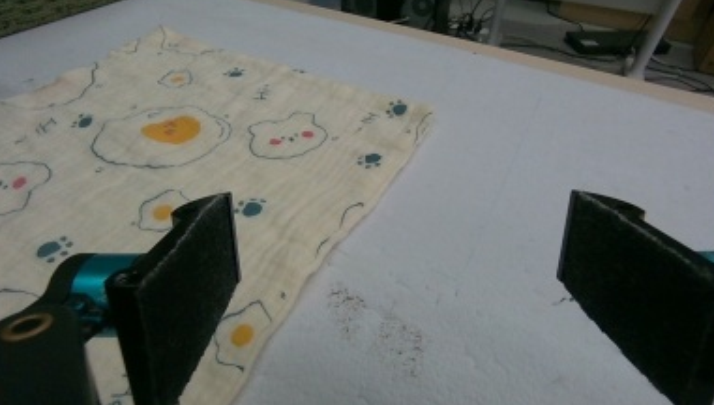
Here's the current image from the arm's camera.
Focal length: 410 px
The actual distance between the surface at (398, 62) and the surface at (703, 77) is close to 206.8 cm.
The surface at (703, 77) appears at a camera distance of 175.4 cm.
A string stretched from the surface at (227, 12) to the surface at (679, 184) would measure 44.0 cm.
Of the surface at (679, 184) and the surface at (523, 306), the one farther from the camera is the surface at (679, 184).
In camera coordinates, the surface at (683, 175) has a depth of 25.6 cm.
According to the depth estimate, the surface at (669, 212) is 23.1 cm from the camera.
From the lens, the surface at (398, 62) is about 35.9 cm away.
